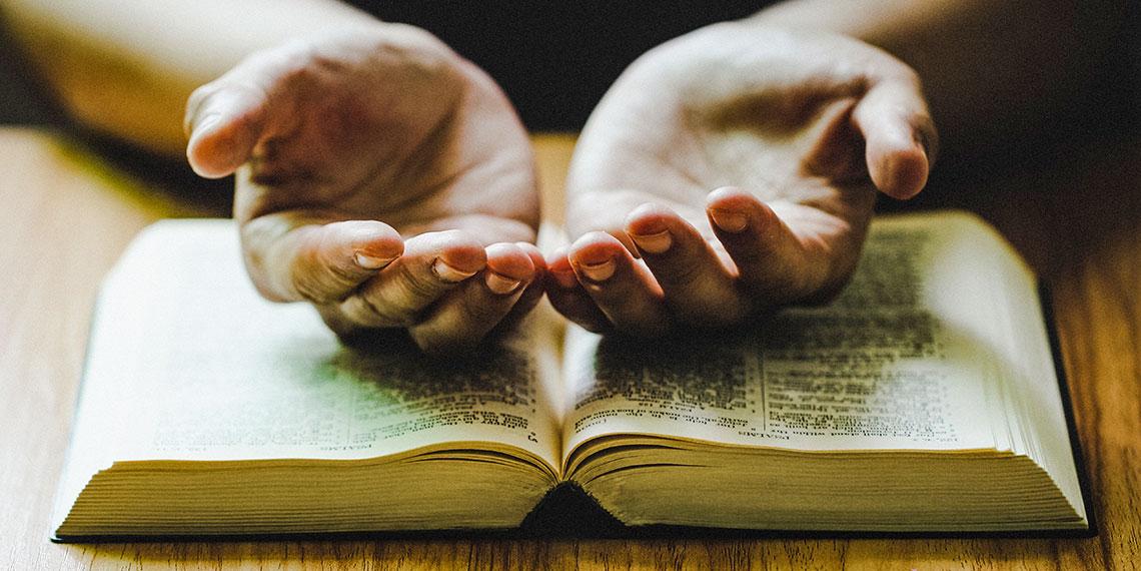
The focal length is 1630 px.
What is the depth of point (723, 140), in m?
0.51
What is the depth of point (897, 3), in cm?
55.4
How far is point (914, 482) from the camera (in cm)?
44.2
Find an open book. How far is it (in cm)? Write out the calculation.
Pixel: (573, 413)
Endpoints: (78, 421), (1060, 405)
Size in pixels = √((1060 - 78)² + (421 - 405)²) = 982 px
Physical size ≈ 27.5 cm
Distance = focal length × physical size / size in pixels = 1630 × 27.5 / 982 = 45.6 cm
